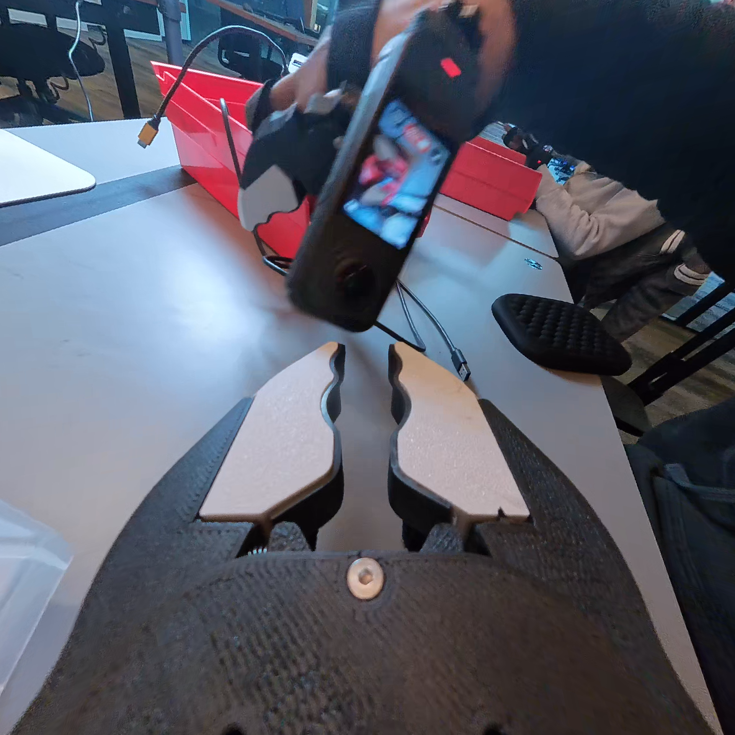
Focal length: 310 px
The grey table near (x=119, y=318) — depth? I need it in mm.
231 mm, roughly.

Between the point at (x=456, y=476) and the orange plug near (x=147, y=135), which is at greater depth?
The orange plug near (x=147, y=135) is further away.

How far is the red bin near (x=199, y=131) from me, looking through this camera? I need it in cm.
Close to 34.1 cm.

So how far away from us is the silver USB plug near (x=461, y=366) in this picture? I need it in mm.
Its depth is about 297 mm.

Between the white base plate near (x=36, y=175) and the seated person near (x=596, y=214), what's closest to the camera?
The white base plate is closest.

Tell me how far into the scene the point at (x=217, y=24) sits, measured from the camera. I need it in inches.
Around 163.7 in.

